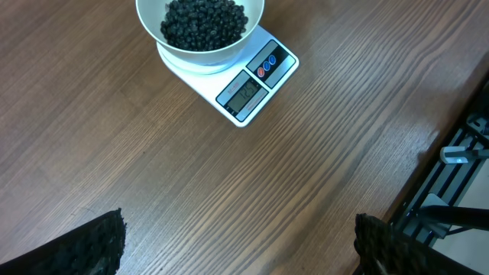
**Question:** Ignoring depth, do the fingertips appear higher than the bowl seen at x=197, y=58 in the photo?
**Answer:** No.

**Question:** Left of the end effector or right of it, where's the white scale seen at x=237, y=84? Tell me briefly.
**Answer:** I'm going with left.

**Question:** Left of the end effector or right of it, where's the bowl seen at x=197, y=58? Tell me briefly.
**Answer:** I'm going with left.

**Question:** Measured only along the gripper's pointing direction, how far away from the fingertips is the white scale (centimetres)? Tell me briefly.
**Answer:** The white scale: 31.0 cm.

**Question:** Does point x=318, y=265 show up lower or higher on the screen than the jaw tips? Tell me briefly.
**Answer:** In the photo, point x=318, y=265 appears lower than the jaw tips.

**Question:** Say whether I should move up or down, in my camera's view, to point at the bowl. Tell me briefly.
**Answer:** Looks like up.

